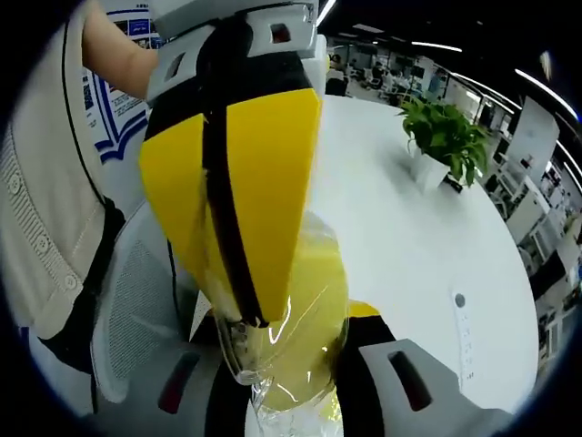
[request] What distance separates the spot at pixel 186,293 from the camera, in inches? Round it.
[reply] 12 inches
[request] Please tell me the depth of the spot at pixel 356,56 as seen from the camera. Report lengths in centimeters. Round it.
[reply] 380 centimeters
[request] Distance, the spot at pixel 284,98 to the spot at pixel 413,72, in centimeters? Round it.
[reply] 590 centimeters
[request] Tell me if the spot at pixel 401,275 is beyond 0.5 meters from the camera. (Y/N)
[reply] N
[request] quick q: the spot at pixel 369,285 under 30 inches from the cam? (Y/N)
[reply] Y
